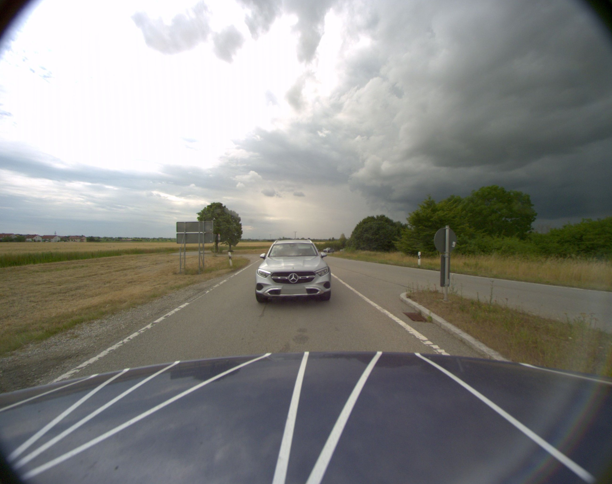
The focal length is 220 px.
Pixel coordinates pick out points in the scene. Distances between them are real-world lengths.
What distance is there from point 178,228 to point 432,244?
24394mm

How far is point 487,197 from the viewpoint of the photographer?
2310 centimetres

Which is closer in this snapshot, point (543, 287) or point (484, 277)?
point (543, 287)

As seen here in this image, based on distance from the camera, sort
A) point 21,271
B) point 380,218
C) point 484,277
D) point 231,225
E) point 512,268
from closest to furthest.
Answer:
point 484,277 < point 512,268 < point 21,271 < point 231,225 < point 380,218

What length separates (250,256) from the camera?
28.4 meters

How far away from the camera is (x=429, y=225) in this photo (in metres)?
21.5

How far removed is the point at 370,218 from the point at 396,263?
35.9 m

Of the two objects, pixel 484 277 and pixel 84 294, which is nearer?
pixel 84 294

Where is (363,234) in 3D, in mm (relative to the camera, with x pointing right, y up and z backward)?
(10814, 1339, -40046)

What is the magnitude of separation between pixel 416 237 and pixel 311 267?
71.6 ft

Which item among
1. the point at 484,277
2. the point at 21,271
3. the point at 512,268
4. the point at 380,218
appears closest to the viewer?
the point at 484,277

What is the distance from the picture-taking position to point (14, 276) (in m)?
11.6

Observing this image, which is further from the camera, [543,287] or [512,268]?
[512,268]

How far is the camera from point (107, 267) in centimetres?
1481

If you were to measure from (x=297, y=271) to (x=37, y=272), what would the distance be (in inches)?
704

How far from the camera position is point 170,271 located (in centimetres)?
1346

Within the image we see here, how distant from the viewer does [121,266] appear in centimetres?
1526

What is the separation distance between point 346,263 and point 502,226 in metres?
17.8

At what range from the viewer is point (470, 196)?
3030 centimetres

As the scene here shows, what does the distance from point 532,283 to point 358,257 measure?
57.7 ft

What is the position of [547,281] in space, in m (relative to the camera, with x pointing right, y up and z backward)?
(10.88, -1.79, -9.64)

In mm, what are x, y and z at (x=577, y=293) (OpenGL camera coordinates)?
(8924, -1697, -7005)

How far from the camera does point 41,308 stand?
617 cm
